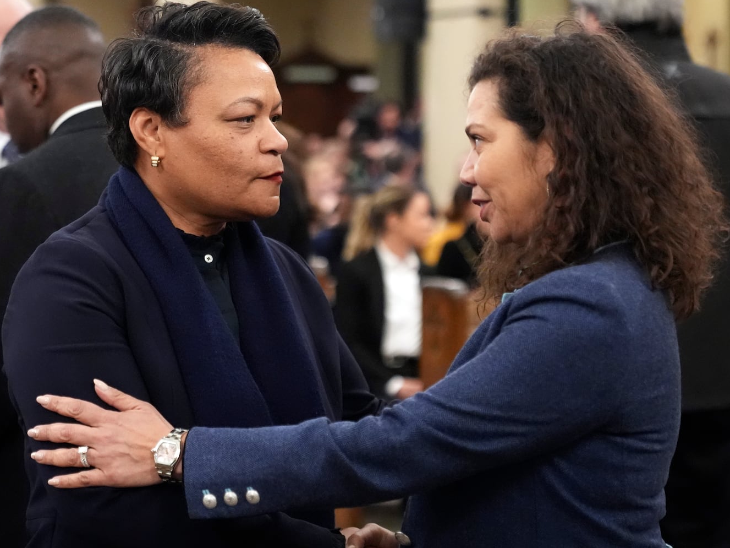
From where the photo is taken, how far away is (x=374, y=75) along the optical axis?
4328 centimetres

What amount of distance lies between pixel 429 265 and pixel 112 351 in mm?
10398

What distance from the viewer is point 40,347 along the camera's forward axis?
3923 mm

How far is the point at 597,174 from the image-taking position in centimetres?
389

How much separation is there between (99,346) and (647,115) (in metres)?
1.01

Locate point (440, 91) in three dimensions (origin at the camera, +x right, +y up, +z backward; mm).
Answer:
(852, 2049, -26266)

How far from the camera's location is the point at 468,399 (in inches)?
145

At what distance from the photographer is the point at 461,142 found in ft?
84.7

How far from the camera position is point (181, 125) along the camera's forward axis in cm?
429

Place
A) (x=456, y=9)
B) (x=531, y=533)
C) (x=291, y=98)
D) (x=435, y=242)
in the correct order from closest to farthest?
(x=531, y=533), (x=435, y=242), (x=456, y=9), (x=291, y=98)

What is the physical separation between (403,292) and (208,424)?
29.0 feet

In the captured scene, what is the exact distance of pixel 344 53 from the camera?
47677mm

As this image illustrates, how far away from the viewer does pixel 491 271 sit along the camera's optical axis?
4634mm

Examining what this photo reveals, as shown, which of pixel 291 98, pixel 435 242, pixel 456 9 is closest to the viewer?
pixel 435 242

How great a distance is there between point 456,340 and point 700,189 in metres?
6.42

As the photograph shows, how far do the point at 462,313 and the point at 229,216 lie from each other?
622 cm

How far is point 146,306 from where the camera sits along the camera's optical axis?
4.11 m

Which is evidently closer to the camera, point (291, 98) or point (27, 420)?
point (27, 420)

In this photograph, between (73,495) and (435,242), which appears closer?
(73,495)

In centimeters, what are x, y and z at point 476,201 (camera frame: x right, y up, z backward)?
(20, 13, -420)

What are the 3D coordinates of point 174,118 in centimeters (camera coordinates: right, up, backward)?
(-35, 28, -429)

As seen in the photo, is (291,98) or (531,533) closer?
(531,533)

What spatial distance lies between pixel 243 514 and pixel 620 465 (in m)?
0.62
